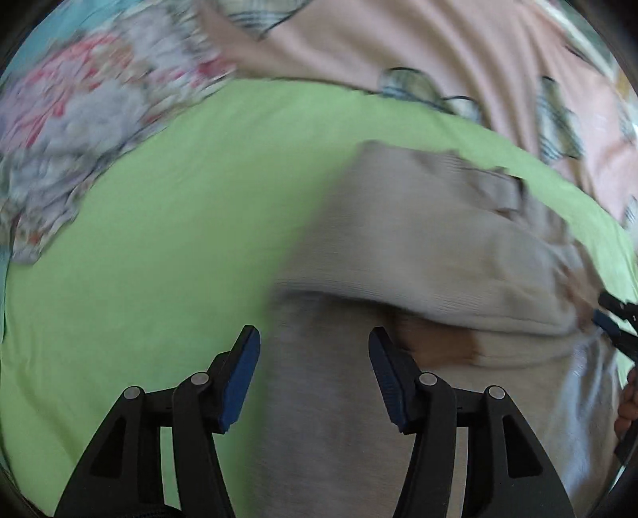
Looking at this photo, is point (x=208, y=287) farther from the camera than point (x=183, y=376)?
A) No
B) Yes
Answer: B)
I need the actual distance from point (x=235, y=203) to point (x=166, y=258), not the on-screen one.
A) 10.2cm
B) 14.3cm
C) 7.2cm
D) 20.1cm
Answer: C)
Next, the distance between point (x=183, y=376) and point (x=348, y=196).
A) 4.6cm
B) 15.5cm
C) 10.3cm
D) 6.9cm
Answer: B)
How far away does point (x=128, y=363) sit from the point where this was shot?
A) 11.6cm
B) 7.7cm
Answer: A)
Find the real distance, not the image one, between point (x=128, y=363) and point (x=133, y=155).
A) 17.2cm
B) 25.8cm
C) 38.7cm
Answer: B)
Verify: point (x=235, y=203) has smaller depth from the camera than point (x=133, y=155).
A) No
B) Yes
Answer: B)
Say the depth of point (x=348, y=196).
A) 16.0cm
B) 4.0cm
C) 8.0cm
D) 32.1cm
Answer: A)
